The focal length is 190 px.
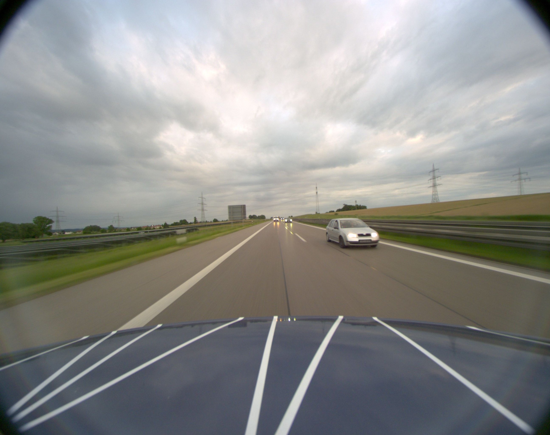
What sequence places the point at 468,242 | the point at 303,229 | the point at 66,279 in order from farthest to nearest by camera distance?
the point at 303,229 > the point at 468,242 > the point at 66,279

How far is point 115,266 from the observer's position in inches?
288

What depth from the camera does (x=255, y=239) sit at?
15193mm

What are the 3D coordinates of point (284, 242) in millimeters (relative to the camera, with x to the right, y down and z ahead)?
(584, 1518, 12807)

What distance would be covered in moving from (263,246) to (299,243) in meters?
2.43

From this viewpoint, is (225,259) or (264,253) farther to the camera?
(264,253)

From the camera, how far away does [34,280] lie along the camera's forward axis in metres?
5.73

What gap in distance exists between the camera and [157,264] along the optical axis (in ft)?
24.9

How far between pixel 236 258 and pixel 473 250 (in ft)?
31.3

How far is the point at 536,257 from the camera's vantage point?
599cm

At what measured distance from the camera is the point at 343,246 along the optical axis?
10638 millimetres

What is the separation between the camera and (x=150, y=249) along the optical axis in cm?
1136

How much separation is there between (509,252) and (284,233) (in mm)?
15562

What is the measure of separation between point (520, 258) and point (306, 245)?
26.2ft

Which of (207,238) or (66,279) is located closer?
(66,279)

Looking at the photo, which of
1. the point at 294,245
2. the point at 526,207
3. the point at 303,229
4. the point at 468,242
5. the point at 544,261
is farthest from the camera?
the point at 526,207

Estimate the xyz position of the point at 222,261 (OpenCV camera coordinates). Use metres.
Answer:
(-2.12, 1.66, 7.59)

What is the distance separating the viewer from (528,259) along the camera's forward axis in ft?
19.7

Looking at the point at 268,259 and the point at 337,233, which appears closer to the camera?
the point at 268,259

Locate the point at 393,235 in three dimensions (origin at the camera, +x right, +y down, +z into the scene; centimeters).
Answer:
(799, 109, 1318)

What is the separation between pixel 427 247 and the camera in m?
8.68

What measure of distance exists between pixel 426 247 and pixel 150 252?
14.0 meters

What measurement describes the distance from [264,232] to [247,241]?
729cm
